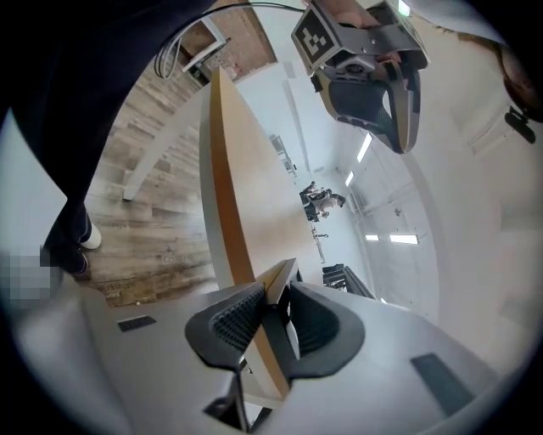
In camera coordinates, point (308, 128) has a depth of 353cm.
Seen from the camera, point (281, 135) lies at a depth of 370cm.
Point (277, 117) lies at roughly 304cm from the camera.
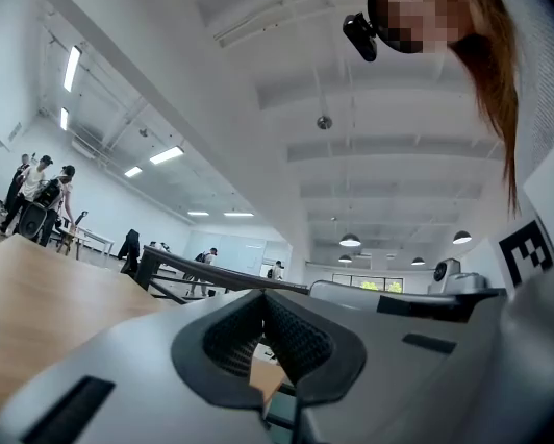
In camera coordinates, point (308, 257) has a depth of 683cm.
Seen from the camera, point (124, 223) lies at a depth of 420cm.
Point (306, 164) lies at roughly 399cm from the camera.
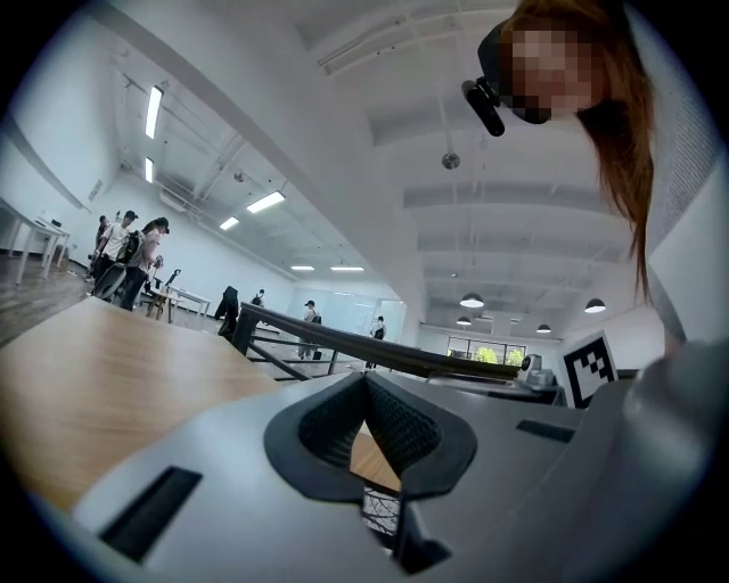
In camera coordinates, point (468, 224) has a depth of 362cm.
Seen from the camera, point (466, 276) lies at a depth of 533cm.
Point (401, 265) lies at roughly 402cm from the camera.
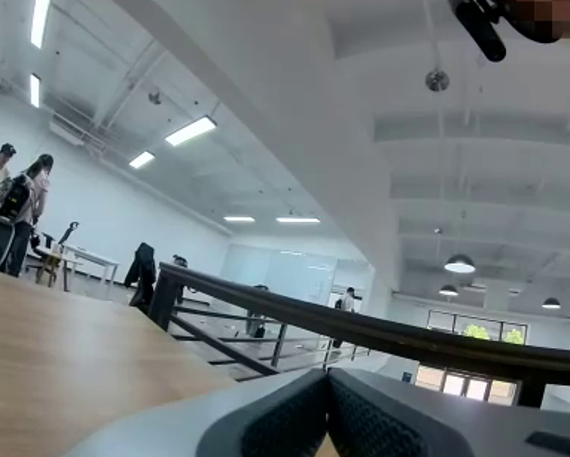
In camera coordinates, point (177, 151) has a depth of 530cm.
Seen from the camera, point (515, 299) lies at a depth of 434cm.
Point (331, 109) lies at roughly 245cm from the camera.
